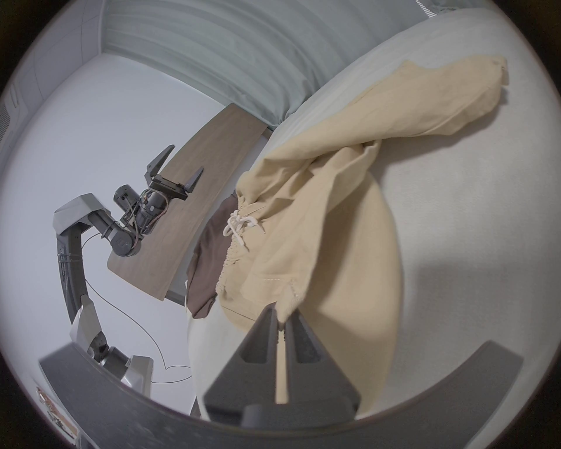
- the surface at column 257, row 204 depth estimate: 282 millimetres.
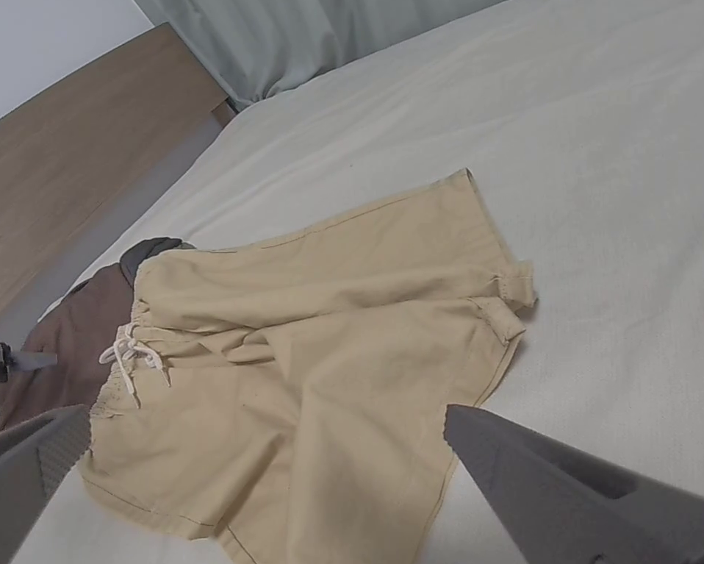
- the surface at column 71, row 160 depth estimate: 850 millimetres.
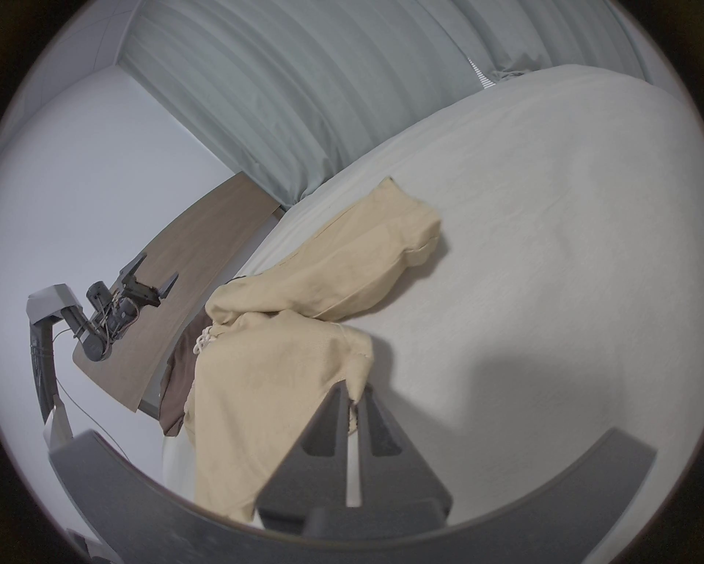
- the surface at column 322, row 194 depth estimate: 758 millimetres.
